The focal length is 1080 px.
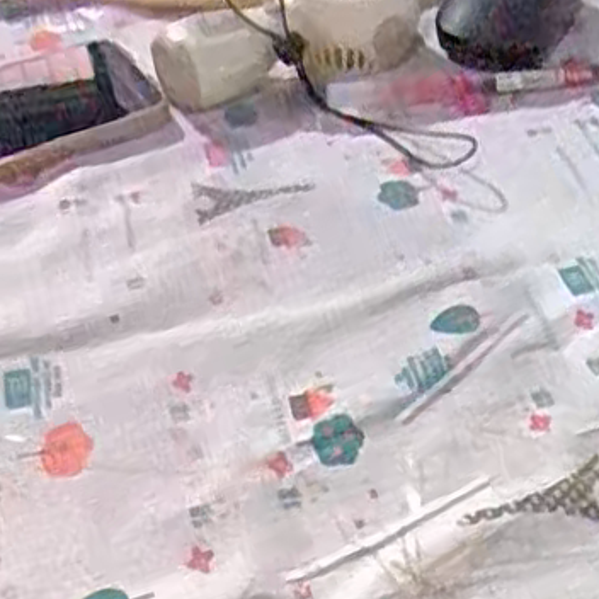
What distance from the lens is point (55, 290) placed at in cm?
41.3

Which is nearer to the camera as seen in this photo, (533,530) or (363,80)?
(533,530)

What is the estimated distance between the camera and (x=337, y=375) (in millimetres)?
379

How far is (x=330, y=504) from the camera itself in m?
0.34

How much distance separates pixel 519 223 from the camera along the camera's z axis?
44.1 cm

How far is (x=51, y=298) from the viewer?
0.41 metres

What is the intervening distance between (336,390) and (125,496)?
0.08 meters

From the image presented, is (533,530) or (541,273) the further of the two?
(541,273)

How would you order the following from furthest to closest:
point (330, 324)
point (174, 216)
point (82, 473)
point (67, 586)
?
point (174, 216), point (330, 324), point (82, 473), point (67, 586)

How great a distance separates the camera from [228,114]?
504 millimetres

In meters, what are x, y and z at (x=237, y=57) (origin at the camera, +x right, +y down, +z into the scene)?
(-0.029, -0.112, 0.502)

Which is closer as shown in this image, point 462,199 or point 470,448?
point 470,448

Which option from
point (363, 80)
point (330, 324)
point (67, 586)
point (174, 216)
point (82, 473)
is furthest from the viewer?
point (363, 80)

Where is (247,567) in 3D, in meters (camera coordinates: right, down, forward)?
(-0.015, 0.079, 0.319)

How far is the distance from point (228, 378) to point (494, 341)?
9.7 centimetres

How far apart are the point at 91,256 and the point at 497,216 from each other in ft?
0.54

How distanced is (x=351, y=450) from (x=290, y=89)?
220 millimetres

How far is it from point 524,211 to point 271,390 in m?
0.14

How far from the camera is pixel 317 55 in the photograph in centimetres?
51.3

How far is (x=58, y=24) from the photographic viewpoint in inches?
22.35

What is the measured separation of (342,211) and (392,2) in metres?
0.12

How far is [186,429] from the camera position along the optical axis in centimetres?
36.4

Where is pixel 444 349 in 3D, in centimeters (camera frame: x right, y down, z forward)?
(5.2, 1.8, 38.8)
